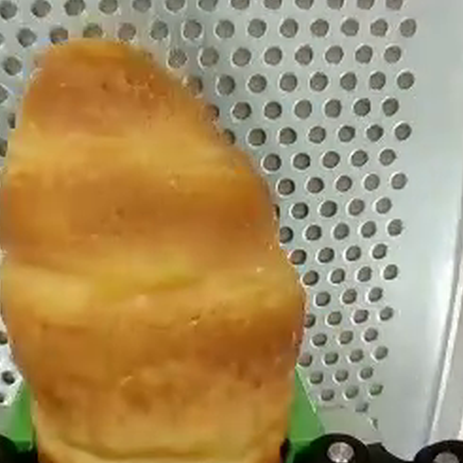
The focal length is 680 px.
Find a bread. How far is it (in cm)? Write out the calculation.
Location: (152, 291)
Edges: (13, 350), (298, 283)
Apparent size = sqrt((298 - 13)^2 + (350 - 283)^2) = 293 px
Physical size ≈ 4.6 cm
Distance from the camera = focal length * physical size / apparent size = 680 * 4.6 / 293 = 10.7 cm
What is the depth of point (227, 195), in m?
0.10
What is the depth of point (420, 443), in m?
0.21
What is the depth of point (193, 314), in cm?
9.6
